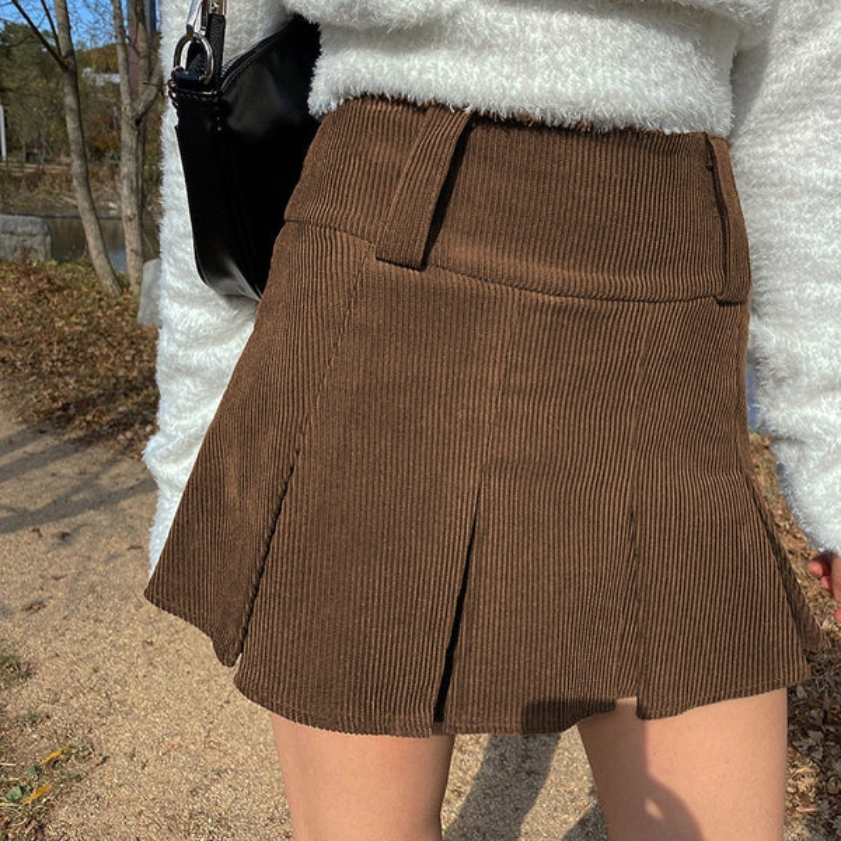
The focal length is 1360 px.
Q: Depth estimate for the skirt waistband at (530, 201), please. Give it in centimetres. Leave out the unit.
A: 80.1
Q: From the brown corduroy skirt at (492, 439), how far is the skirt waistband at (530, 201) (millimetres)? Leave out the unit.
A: 142
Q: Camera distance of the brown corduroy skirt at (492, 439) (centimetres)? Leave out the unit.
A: 79.8
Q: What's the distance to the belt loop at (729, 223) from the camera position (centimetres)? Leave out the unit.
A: 85.1
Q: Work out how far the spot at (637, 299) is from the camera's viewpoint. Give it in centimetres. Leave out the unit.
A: 80.4
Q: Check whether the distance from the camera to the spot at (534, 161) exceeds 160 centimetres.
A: no
